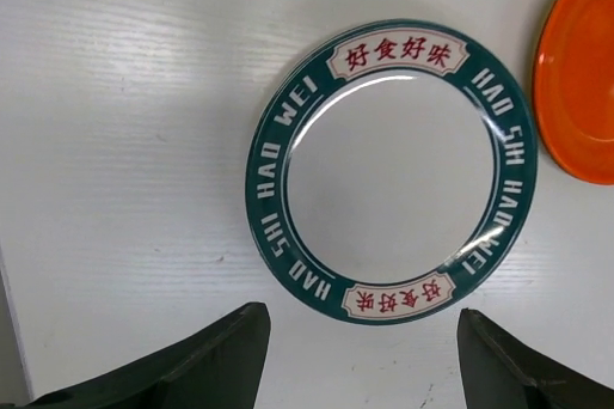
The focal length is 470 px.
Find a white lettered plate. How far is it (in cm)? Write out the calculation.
Pixel: (391, 175)
Opposite edges: (281, 283), (500, 64)
Size in the image = sqrt((500 - 281)^2 + (283 - 64)^2) = 310 px
True size ≈ 17.7 cm
Depth = focal length * true size / size in the image = 470 * 17.7 / 310 = 26.8 cm
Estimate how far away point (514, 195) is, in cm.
30.5
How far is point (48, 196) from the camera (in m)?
0.243
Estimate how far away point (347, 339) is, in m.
0.336
